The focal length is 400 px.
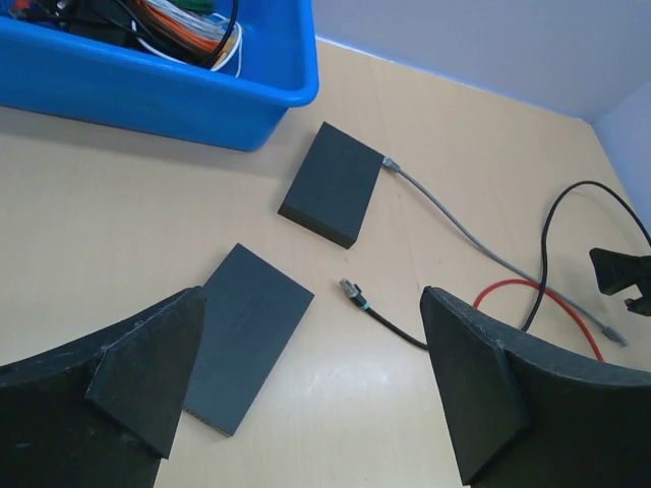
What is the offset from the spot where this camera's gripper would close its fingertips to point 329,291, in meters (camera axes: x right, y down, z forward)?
(0.007, 0.031, 0.308)

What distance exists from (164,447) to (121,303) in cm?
29.1

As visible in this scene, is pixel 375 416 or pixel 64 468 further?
pixel 375 416

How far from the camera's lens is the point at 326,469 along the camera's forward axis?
37.3cm

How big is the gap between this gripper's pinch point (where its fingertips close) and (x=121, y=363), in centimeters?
7.3

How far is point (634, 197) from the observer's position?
33.45 inches

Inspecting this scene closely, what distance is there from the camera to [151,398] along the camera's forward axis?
104 millimetres

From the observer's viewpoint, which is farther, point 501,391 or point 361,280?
point 361,280

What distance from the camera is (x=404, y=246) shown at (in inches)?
20.91

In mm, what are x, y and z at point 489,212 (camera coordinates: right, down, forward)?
(258, -59, 632)

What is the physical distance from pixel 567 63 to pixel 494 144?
0.831 feet

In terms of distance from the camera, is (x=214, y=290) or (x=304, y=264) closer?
(x=214, y=290)

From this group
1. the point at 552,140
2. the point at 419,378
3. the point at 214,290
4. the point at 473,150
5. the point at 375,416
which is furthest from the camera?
the point at 552,140

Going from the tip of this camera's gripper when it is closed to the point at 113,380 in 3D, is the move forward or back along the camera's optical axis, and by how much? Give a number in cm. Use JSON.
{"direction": "back", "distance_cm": 6.3}

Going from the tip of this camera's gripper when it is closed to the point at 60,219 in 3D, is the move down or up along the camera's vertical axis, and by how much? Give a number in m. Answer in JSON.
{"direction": "up", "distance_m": 0.045}

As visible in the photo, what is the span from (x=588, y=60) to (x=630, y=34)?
0.070 m

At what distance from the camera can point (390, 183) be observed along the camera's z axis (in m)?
0.572

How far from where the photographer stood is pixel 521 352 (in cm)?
8.2

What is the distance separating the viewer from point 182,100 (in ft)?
1.322

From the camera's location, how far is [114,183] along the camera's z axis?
41.2 cm

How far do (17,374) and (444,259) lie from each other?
1.721 ft

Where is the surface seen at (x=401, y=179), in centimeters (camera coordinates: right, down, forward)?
(10.7, -10.3, 58.5)

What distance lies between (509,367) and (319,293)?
37.6 centimetres

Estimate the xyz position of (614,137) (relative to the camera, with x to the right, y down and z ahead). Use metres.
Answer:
(0.658, -0.257, 0.903)

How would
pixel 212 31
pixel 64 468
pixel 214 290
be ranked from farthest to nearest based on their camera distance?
pixel 212 31 → pixel 214 290 → pixel 64 468

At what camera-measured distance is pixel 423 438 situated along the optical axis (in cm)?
42.5

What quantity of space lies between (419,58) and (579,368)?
0.786 meters
